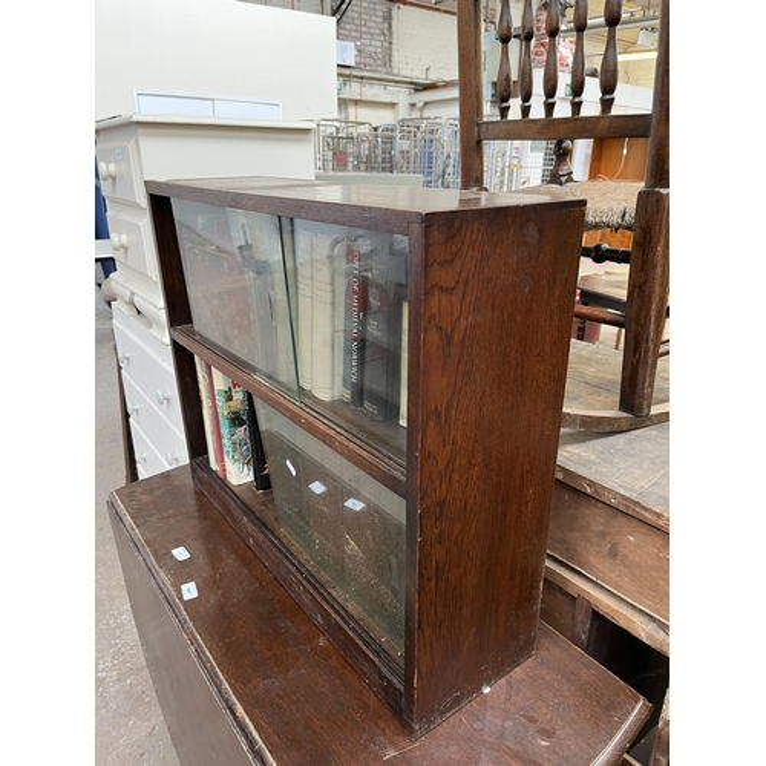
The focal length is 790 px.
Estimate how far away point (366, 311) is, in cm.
94.7
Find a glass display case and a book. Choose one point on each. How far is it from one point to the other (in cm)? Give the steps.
Glass display case: pixel (382, 408), depth ≈ 95.9 cm
Book: pixel (383, 330), depth ≈ 93.1 cm
Offset across the image ≈ 9.3 cm
Depth offset = 95.9 - 93.1 = 2.8 cm
Total distance = √(offset across the image² + depth offset²) = √(9.3² + 2.8²) = 9.7 cm
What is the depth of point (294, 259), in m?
1.020
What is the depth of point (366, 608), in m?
1.061
